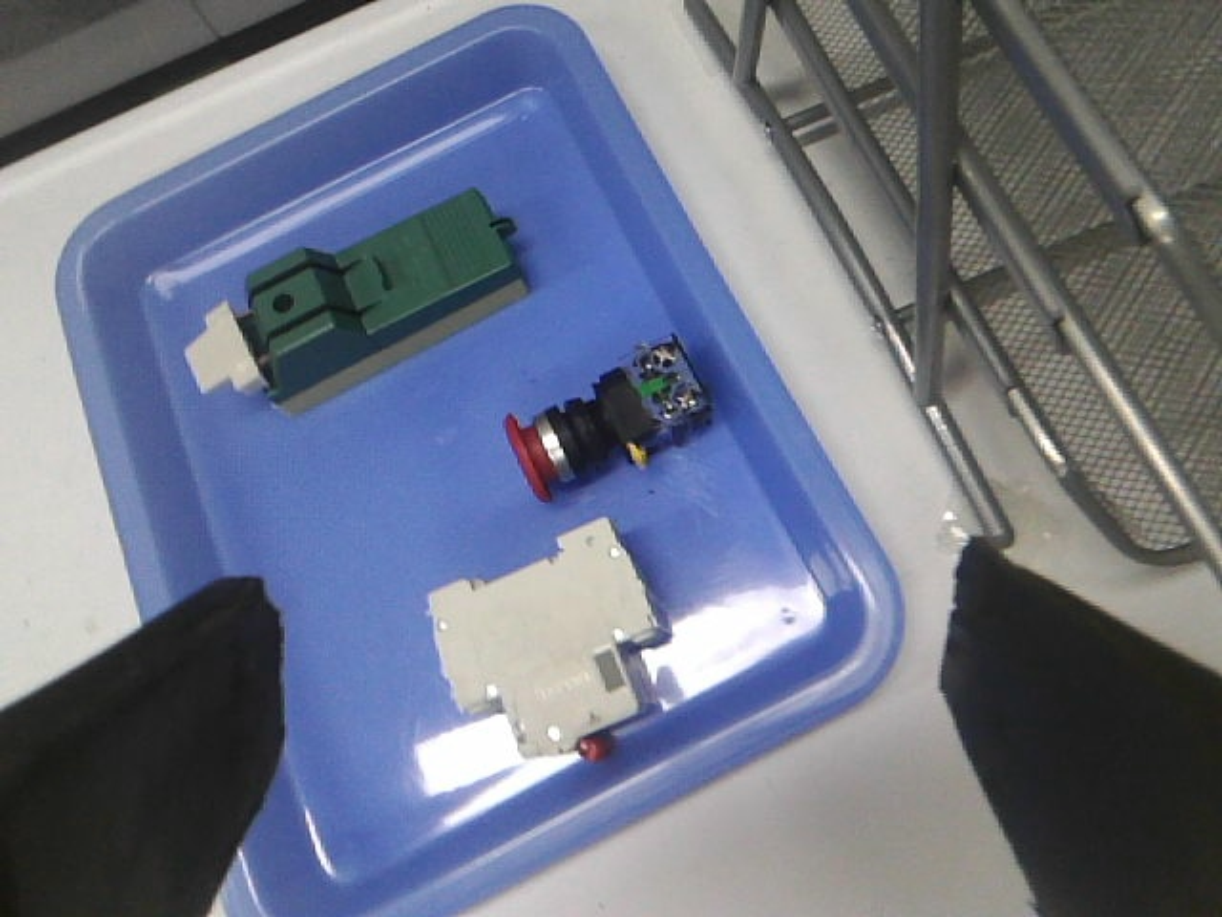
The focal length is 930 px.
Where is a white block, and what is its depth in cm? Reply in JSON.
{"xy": [547, 663], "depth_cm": 32.2}
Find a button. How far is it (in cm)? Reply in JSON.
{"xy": [608, 417], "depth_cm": 35.5}
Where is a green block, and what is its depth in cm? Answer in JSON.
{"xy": [375, 306], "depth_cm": 38.3}
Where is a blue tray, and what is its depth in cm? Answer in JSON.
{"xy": [802, 480], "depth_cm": 33.6}
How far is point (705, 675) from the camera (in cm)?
34.7
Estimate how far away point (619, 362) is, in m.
0.363
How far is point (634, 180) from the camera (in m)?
0.388
